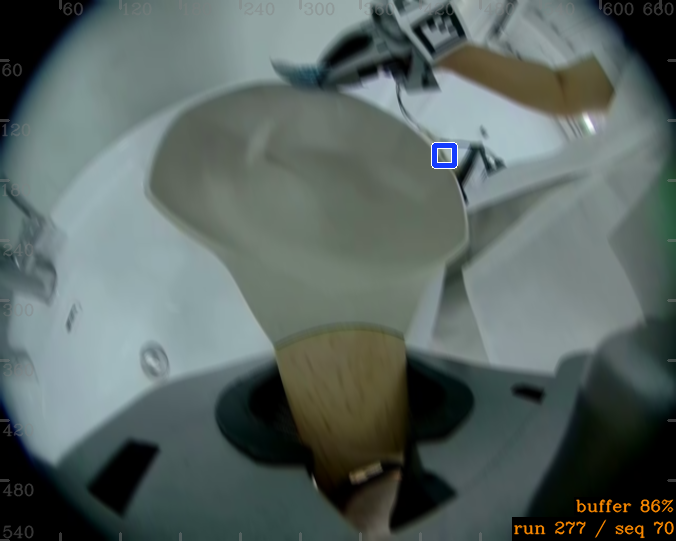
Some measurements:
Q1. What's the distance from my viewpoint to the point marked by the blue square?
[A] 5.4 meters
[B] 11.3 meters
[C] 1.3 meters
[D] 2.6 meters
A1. [C] 1.3 meters

